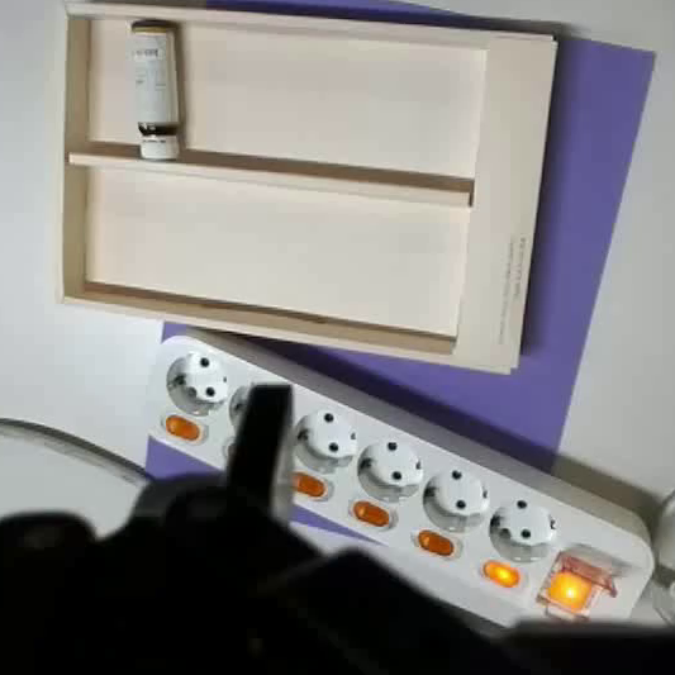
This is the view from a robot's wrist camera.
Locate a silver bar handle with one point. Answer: not visible
Where in the image can you see a small bottle? Answer: (156,88)
Point to the white power strip, then give the depth in cm. Answer: (424,452), 53 cm
Locate a small switch and estimate the distance from the camera (cm). Answer: (500,574), 55 cm
Edge to edge, how wide is the shallow wooden tray at pixel (504,201)? Answer: roughly 19 cm
